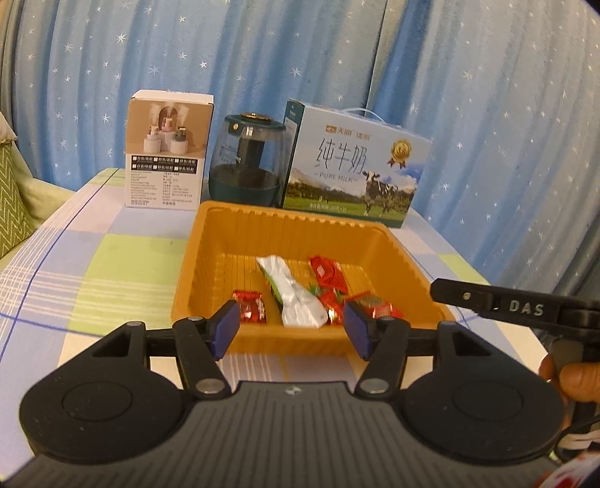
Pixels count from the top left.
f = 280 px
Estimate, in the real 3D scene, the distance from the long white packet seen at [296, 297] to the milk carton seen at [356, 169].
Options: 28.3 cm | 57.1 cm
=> 28.3 cm
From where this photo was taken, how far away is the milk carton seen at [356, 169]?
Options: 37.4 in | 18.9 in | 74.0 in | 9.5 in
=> 18.9 in
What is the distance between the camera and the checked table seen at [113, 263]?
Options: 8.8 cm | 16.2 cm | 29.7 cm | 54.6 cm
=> 29.7 cm
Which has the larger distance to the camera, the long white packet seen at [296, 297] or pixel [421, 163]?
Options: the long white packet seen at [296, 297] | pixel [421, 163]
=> pixel [421, 163]
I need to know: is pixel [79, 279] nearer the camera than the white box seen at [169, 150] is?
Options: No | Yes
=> Yes
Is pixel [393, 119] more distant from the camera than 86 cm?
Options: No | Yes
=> No
